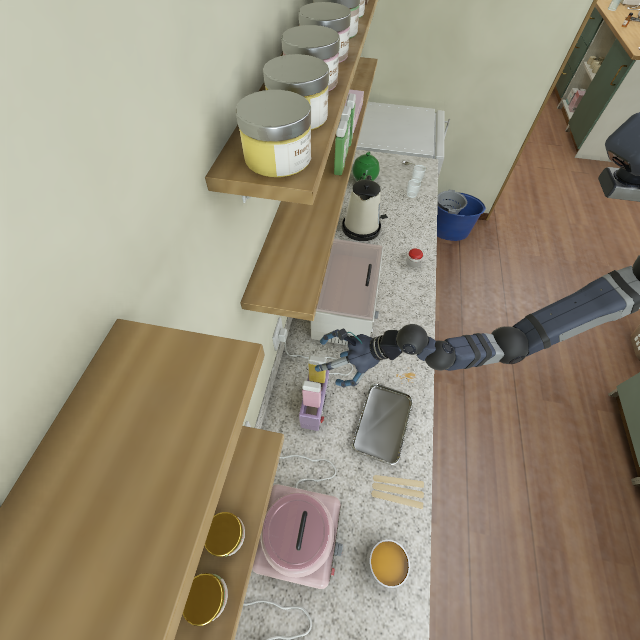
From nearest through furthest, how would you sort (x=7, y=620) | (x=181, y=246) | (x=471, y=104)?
1. (x=7, y=620)
2. (x=181, y=246)
3. (x=471, y=104)

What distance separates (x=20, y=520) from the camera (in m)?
0.277

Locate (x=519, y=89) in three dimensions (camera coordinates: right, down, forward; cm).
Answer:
(122.9, -142.0, 223.3)

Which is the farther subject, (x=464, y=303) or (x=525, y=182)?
(x=525, y=182)

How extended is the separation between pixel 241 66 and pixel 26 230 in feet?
1.561

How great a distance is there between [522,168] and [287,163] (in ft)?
12.296

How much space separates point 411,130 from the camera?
220.5 cm

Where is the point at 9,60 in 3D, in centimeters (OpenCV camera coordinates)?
(-20.2, -16.9, 23.6)

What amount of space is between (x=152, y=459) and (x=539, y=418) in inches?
90.52

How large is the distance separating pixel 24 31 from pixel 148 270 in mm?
228

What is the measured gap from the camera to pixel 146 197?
399 mm

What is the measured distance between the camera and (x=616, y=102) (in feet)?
10.262

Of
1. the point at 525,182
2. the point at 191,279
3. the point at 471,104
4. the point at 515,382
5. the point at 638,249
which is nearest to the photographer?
the point at 191,279

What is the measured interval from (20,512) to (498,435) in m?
2.182

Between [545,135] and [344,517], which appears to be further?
[545,135]

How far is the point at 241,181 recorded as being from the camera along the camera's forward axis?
517mm

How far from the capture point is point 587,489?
73.46 inches

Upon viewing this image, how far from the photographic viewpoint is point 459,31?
206.1cm

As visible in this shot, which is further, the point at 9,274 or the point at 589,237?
the point at 589,237

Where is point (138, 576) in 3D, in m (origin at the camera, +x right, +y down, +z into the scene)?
(-0.129, 0.183, 0.258)

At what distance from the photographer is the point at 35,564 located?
0.857ft

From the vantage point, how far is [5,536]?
27.1 centimetres

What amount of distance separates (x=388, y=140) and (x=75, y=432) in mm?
2247
